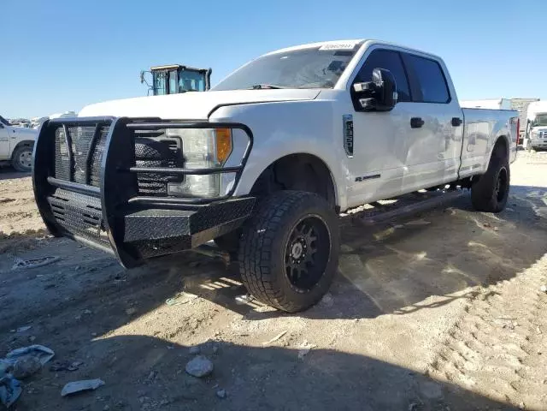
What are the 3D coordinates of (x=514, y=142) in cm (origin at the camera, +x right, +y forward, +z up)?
(369, 677, 96)

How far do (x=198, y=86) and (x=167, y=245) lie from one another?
13693mm

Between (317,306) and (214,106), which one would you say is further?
(317,306)

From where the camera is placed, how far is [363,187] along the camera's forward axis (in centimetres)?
383

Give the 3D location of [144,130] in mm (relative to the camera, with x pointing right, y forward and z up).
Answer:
(-796, 2715, 460)

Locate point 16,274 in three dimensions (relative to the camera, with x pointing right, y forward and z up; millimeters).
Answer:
(-2298, 3951, -616)

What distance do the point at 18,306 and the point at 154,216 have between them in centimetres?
160

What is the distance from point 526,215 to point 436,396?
5397mm

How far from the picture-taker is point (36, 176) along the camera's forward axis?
10.8 feet

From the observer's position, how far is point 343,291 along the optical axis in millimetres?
3547

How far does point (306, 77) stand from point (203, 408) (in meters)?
2.75

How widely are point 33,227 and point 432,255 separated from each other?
500 centimetres

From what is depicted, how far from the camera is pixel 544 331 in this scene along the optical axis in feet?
9.66

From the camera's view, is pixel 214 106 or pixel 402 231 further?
pixel 402 231

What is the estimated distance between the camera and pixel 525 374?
244cm

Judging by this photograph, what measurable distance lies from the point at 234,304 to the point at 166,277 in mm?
837

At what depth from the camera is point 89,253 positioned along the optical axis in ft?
14.9

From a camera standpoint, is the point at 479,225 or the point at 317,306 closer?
the point at 317,306

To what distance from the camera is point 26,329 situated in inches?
117

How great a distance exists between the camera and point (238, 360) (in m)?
2.58

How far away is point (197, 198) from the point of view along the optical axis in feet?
8.71

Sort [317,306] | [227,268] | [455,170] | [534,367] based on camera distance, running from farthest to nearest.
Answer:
[455,170]
[227,268]
[317,306]
[534,367]

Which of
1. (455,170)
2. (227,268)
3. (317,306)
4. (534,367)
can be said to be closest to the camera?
(534,367)
